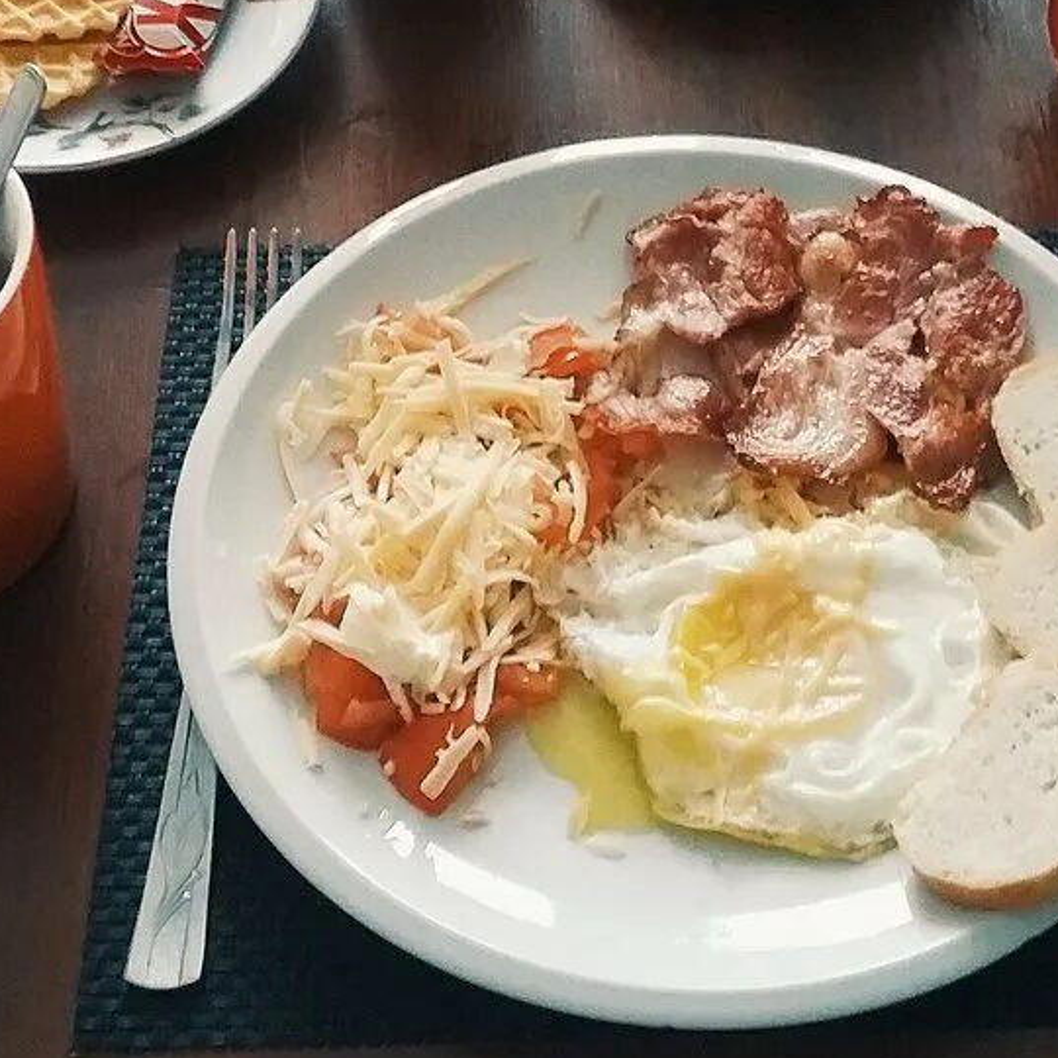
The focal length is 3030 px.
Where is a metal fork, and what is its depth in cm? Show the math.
Location: (191, 759)
Endpoints: (163, 984), (269, 230)
Apparent size = √((269 - 163)² + (984 - 230)²) = 761 px
Actual size ≈ 18.1 cm
Depth = focal length × actual size / apparent size = 3030 × 18.1 / 761 = 72.1 cm
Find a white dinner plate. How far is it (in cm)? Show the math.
Location: (524, 853)
Endpoints: (422, 204), (684, 1023)
Apparent size = √((684 - 422)² + (1023 - 204)²) = 860 px
Actual size ≈ 20.2 cm
Depth = focal length × actual size / apparent size = 3030 × 20.2 / 860 = 71.2 cm
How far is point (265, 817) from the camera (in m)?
0.703
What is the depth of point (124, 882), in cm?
71.5
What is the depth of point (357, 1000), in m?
0.696
